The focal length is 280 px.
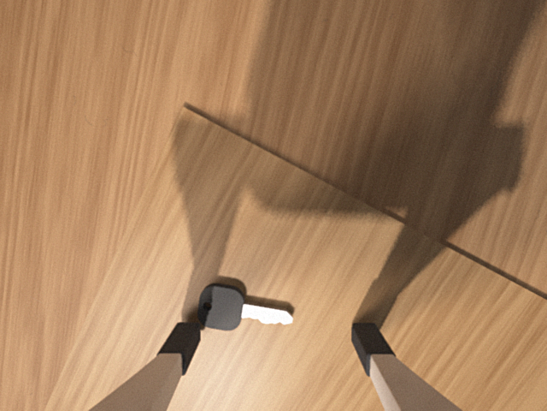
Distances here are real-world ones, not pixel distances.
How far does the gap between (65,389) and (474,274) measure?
182mm

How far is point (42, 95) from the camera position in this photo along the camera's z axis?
0.369ft

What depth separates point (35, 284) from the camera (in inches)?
4.87

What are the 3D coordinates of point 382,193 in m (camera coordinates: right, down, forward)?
(0.043, -0.005, 0.111)

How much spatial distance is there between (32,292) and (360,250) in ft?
0.466

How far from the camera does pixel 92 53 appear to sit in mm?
109

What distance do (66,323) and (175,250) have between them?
62mm

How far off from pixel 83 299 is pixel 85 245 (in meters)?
0.024

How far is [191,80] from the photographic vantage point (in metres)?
0.109

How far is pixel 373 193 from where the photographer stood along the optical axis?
112mm

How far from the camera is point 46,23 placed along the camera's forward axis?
10.9 cm

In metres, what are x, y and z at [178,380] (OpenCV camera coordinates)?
(-0.031, 0.058, 0.094)

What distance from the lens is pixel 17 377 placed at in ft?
0.427

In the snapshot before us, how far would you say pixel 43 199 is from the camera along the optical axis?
0.388 feet
